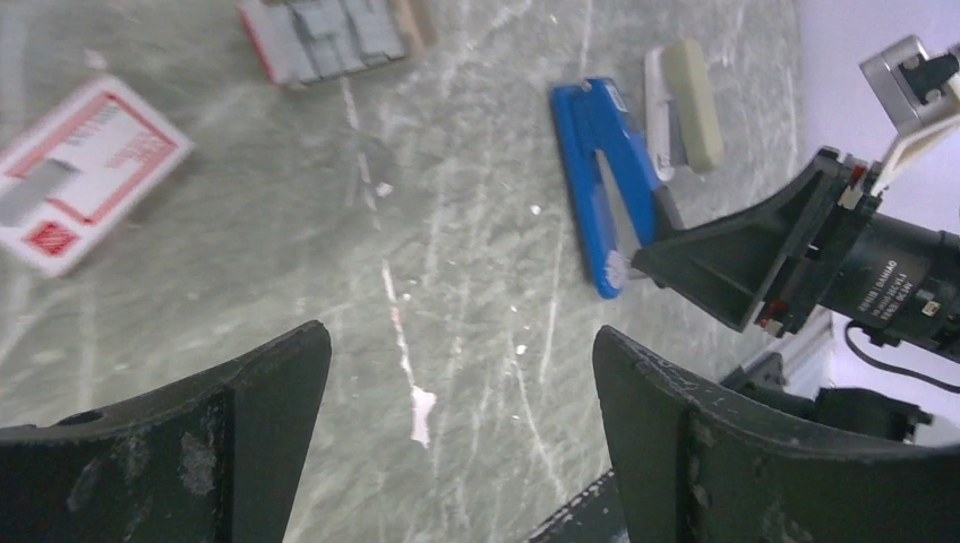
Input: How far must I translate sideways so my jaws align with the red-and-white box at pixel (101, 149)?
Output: Left 5.2 in.
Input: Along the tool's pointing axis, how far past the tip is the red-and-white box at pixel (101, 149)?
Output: About 2.5 in.
